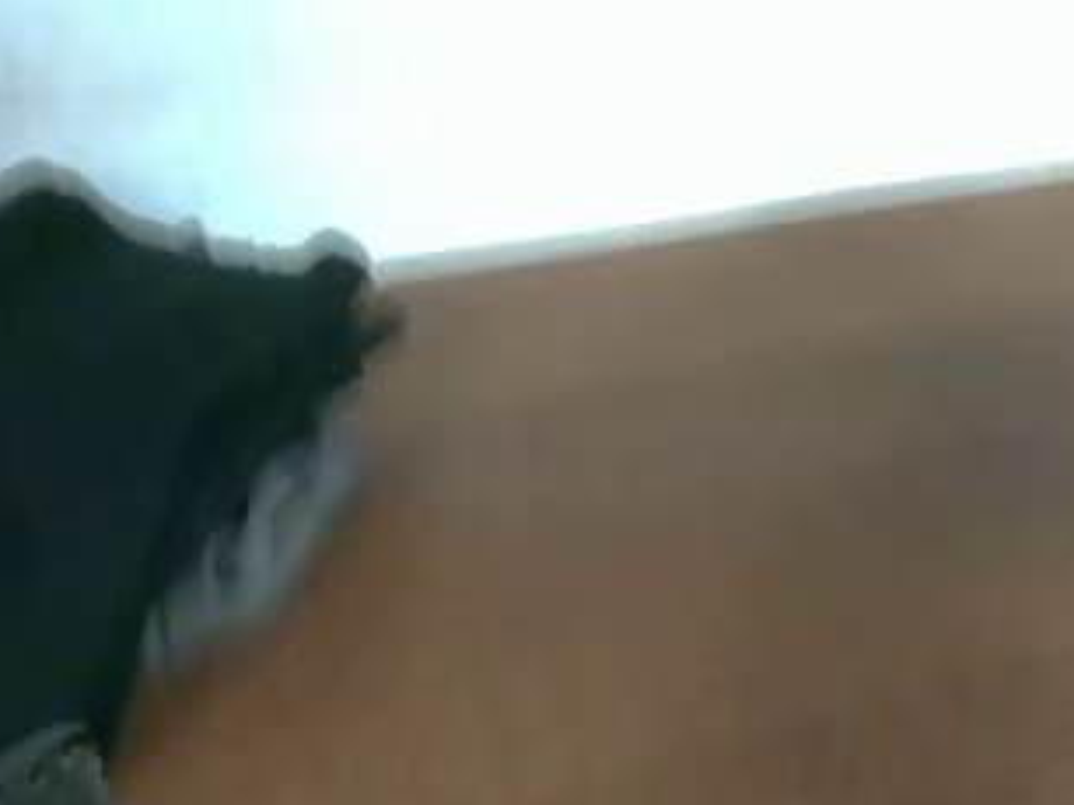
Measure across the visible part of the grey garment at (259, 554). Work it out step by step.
True size ≈ 12.4 cm
Opposite edges: (167, 675), (351, 436)
Size in pixels = √((351 − 167)² + (675 − 436)²) = 302 px
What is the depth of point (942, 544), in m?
0.450
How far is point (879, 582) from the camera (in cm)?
43.5
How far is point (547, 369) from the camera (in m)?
0.562
